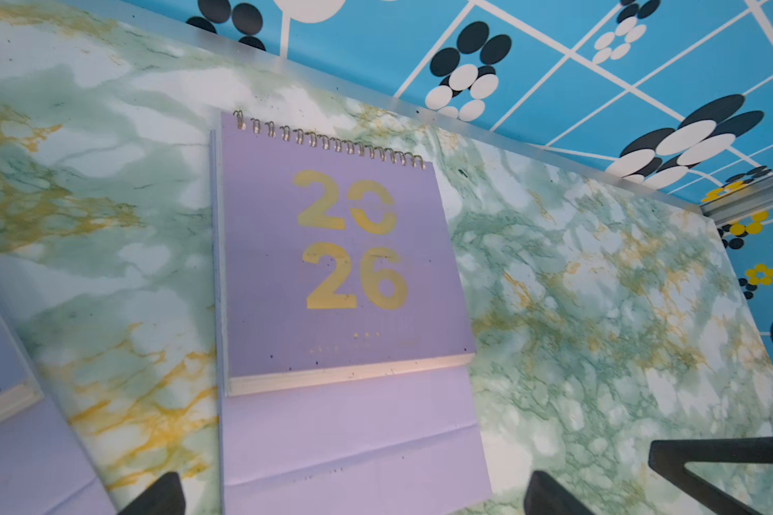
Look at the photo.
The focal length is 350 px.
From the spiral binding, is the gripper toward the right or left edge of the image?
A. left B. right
B. right
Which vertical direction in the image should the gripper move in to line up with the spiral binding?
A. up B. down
A. up
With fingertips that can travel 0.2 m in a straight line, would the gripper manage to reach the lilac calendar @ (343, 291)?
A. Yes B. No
A. Yes
